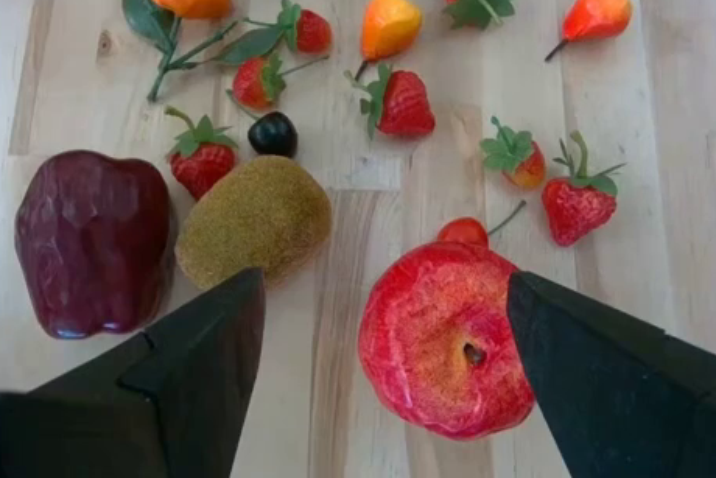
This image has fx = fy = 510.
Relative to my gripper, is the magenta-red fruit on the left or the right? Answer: right
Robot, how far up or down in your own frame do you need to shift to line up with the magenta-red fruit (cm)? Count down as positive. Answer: 5.4
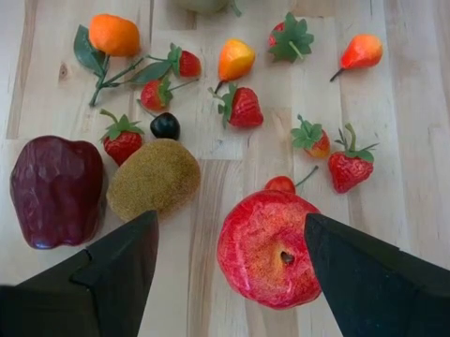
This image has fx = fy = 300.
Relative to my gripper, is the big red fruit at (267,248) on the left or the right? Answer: right
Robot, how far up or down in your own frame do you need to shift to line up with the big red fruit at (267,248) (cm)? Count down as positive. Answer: 5.1
